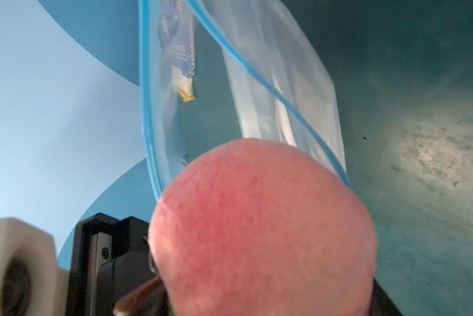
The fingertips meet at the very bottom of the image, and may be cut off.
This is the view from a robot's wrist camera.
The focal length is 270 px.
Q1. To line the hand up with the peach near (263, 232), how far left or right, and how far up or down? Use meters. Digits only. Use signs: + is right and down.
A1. (0.002, -0.034)

